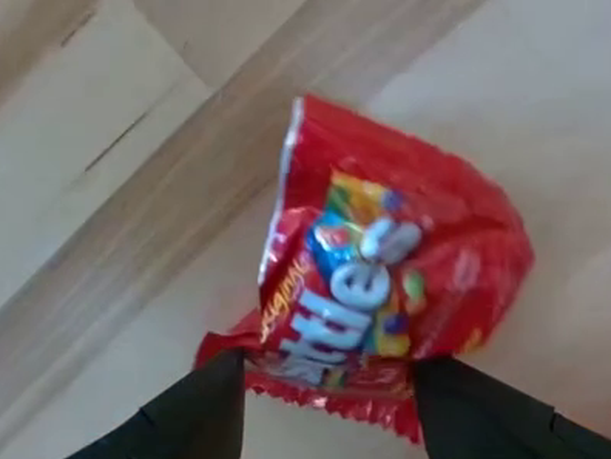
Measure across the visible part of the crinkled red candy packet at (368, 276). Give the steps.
Actual size ≈ 4.6 cm
Opposite edges: (269, 237), (494, 326)
Size in the image = √((494 − 269)² + (326 − 237)²) = 242 px
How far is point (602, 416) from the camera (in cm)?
14.6
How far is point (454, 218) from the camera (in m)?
0.086
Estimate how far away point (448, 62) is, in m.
0.099
